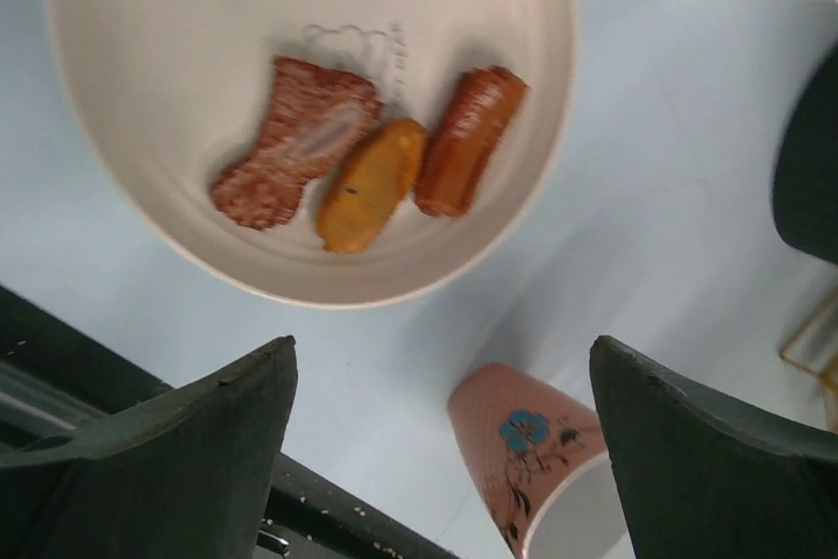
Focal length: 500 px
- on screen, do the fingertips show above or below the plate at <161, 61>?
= Below
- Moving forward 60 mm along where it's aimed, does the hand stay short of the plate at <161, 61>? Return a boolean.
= True
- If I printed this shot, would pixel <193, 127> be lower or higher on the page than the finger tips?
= Higher
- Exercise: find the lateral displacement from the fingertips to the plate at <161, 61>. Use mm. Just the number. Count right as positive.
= -100
